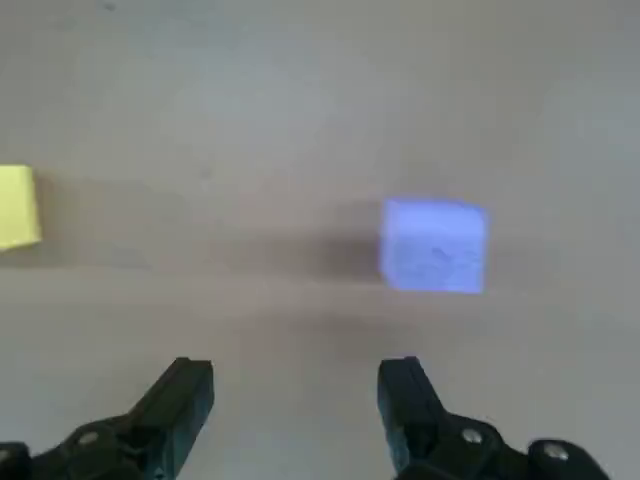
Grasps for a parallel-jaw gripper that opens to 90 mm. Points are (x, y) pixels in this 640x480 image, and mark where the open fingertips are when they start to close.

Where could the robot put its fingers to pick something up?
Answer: [[417, 300], [436, 178]]

